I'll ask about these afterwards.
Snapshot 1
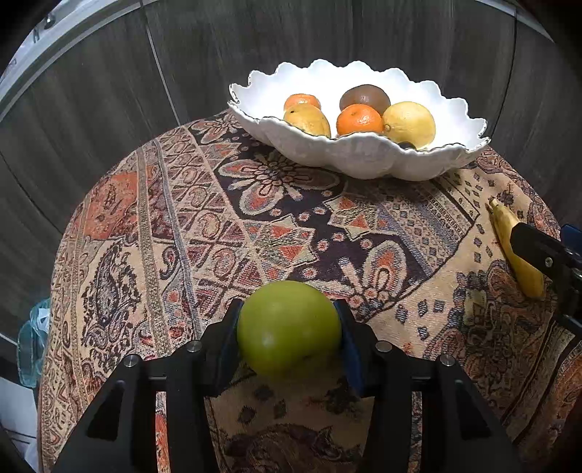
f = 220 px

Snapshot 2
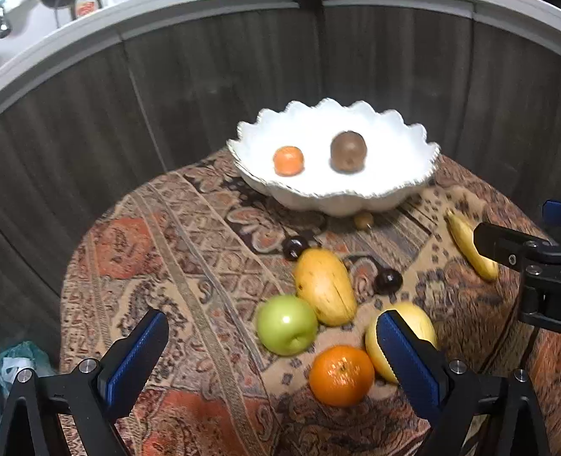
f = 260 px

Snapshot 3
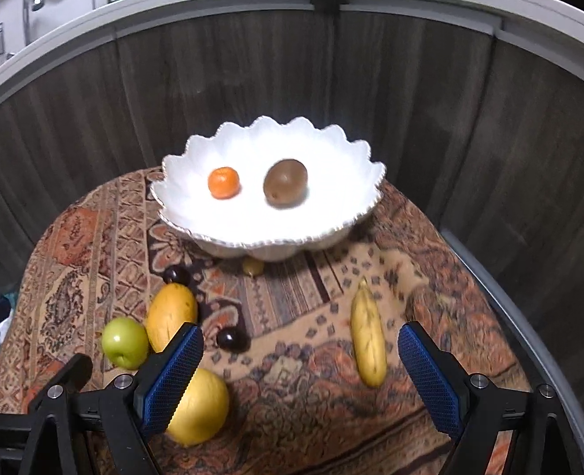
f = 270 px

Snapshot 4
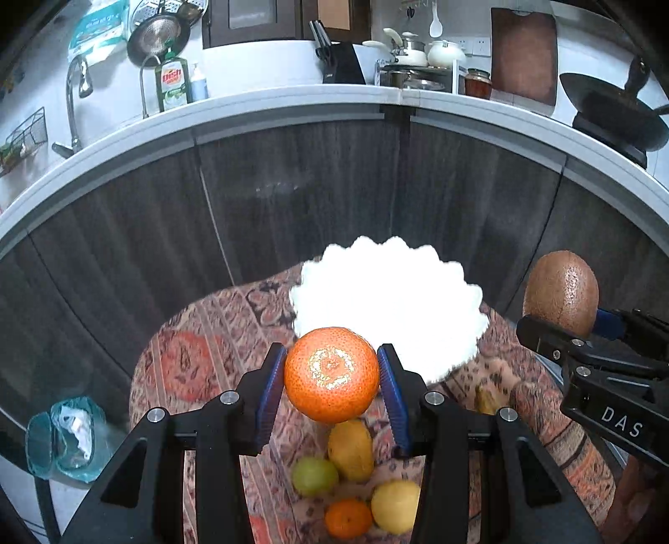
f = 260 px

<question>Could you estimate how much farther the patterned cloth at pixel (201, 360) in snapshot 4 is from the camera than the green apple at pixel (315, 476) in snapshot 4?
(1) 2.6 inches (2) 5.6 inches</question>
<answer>2</answer>
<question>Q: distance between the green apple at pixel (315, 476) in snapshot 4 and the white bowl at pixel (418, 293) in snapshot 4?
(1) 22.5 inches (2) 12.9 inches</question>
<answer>2</answer>
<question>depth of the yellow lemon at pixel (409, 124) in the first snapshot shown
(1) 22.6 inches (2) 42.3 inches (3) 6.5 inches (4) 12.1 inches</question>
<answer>3</answer>
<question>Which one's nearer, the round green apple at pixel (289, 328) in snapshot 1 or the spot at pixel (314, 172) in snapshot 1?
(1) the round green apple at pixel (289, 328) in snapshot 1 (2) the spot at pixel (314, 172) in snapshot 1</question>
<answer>1</answer>
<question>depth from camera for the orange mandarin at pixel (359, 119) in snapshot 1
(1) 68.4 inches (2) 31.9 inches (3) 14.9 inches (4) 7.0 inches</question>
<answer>4</answer>
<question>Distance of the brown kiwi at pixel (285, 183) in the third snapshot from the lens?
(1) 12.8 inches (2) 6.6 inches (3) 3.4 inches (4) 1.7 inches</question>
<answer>1</answer>
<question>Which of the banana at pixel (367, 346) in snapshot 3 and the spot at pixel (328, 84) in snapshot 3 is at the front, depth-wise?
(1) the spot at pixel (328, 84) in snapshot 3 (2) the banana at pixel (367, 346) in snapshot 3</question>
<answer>2</answer>
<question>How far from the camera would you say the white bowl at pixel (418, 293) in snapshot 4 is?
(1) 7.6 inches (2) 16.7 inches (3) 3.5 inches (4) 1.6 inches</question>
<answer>2</answer>
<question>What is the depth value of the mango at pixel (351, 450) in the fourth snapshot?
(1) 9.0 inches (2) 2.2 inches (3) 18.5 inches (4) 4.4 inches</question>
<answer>1</answer>
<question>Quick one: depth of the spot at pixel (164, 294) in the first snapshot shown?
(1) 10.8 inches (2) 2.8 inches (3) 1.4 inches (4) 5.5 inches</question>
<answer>4</answer>
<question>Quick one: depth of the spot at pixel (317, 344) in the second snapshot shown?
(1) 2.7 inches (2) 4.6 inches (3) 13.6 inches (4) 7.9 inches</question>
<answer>4</answer>
